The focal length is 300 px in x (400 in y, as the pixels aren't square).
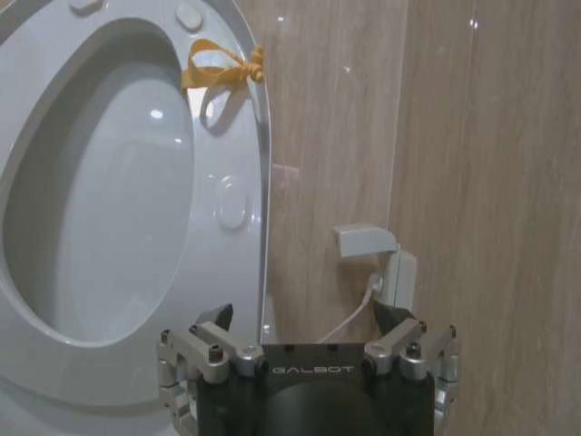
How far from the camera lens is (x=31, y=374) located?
297mm

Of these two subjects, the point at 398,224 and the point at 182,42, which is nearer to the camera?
the point at 182,42

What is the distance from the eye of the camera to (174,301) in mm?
297

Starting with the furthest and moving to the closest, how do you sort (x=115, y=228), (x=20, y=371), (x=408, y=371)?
(x=115, y=228) > (x=20, y=371) > (x=408, y=371)

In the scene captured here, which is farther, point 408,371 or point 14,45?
point 14,45

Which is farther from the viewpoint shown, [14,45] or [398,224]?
[398,224]

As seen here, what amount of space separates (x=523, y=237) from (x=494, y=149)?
0.102 metres

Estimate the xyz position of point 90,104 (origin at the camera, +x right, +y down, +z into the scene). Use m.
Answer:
(-0.254, -0.110, 0.366)

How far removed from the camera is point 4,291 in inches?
11.50

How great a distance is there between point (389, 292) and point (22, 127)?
1.875 ft

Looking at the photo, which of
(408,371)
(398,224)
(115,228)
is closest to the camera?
(408,371)

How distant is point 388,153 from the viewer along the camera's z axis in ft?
2.252

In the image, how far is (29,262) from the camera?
0.316 m

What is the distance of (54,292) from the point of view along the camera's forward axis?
1.071 feet

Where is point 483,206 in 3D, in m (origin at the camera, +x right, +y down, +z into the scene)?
(0.263, -0.016, 0.402)

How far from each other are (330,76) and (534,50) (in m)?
0.400

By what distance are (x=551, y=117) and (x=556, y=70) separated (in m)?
0.040

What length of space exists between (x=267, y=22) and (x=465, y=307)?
23.45 inches

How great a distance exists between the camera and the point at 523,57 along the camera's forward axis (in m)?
0.366

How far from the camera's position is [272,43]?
677 mm

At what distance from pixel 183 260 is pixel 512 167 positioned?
39.8 centimetres

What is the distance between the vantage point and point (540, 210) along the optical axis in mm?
317

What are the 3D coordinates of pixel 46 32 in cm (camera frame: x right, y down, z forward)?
(-29.4, -17.0, 35.0)
